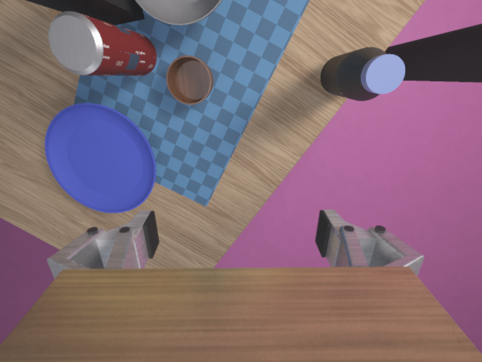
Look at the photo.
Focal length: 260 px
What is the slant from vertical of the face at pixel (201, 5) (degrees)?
45

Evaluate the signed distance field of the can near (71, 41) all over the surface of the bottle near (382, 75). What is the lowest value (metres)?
0.225

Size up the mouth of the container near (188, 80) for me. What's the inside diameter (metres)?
0.056

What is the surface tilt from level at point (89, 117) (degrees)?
15

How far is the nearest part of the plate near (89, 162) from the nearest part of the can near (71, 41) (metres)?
0.057

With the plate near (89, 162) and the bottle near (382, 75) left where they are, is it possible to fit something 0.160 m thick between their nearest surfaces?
Yep.

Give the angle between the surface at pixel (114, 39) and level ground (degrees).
90

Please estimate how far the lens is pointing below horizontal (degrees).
67

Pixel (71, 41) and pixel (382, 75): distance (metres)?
0.275

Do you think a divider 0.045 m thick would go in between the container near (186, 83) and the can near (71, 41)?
Nope.

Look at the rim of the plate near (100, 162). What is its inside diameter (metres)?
0.177

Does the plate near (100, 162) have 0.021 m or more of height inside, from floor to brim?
Nope.

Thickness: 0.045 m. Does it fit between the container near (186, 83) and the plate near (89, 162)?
Yep.

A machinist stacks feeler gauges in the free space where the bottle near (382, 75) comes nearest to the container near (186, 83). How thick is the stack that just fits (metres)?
0.144

